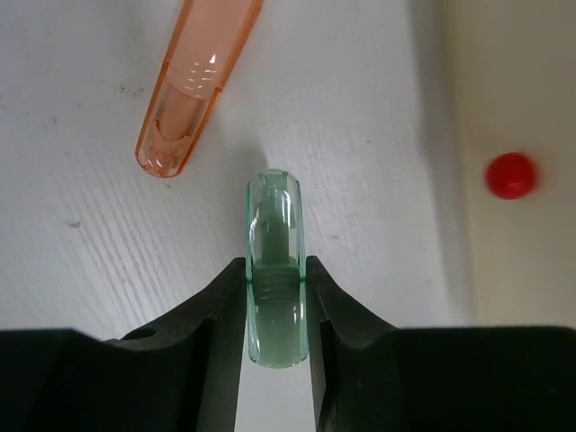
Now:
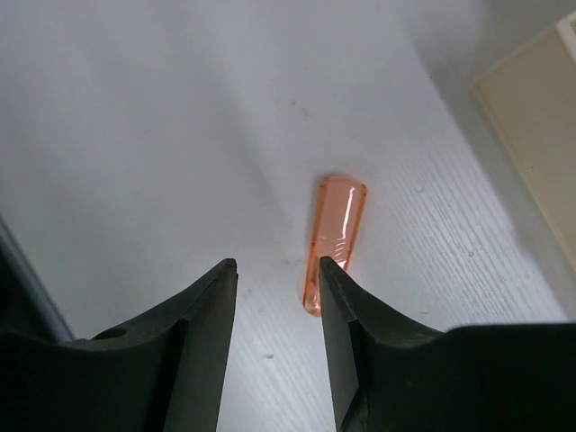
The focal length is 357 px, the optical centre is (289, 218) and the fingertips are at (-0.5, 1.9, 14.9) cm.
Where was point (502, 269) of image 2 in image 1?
[395, 168]
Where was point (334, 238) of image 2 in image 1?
[200, 60]
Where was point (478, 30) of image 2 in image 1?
out of view
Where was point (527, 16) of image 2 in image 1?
out of view
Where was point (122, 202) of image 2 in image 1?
out of view
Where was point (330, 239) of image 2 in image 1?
[195, 60]
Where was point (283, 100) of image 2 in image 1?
out of view
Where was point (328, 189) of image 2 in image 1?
out of view
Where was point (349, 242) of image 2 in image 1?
[221, 74]
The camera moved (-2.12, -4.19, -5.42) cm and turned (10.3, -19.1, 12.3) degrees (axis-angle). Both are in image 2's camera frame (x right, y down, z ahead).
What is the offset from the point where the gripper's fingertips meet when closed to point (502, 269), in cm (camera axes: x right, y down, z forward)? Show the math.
Match in image 1: (395, 168)
Lens distortion: small
Corrected for the turn = (395, 168) rotated by (-10.3, 19.1, -12.3) degrees = (532, 191)
Shift in y = 191 - 269 = -78 px
Pixels from centre = 191 - 218 = -27 px
Depth = (focal length * move down - pixels from centre * move ahead) / shift = (357 * (-4.19) - (-27) * (-5.42)) / (-78) = (-1495.83 - 146.34) / (-78) = -1642.17 / (-78) = 21.1 cm
Right of the camera ~ 12.7 cm
Down from the camera ~ 3.1 cm
Offset = (right, down, depth) - fingertips = (12.7, 3.1, 21.1) - (-0.5, 1.9, 14.9) = (13.2, 1.2, 6.2) cm
Between the fingers? no
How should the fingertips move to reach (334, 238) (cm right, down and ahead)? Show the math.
Match in image 1: (200, 60)
Lens distortion: small
Corrected for the turn = (200, 60) rotated by (-10.3, 19.1, -12.3) degrees = (300, 144)
Shift in y = 144 - 238 = -94 px
Pixels from centre = 144 - 218 = -74 px
Depth = (focal length * move down - pixels from centre * move ahead) / shift = (357 * (-4.19) - (-74) * (-5.42)) / (-94) = (-1495.83 - 401.08) / (-94) = -1896.91 / (-94) = 20.2 cm
Right of the camera = (x - centre x) * depth / focal length = (334 - 289) * 20.2 / 357 = 2.5 cm
Down from the camera = (y - centre y) * depth / focal length = (238 - 218) * 20.2 / 357 = 1.1 cm
Offset = (right, down, depth) - fingertips = (2.5, 1.1, 20.2) - (-0.5, 1.9, 14.9) = (3.0, -0.8, 5.3) cm
Between the fingers? no
